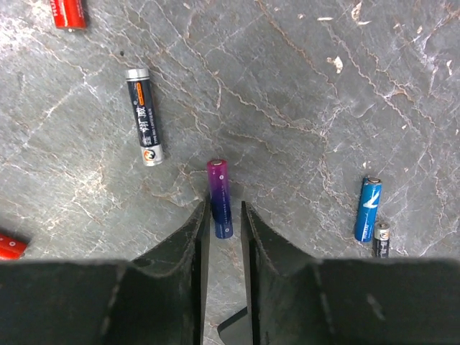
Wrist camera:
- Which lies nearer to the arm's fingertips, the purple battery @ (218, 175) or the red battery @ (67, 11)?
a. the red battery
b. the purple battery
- b. the purple battery
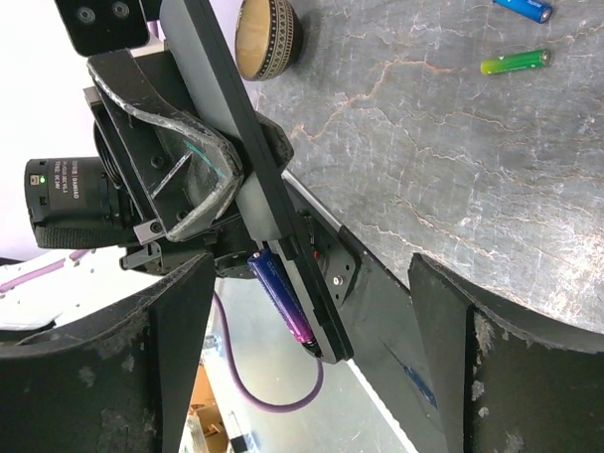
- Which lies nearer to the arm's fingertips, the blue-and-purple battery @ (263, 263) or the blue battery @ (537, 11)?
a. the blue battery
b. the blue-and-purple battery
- b. the blue-and-purple battery
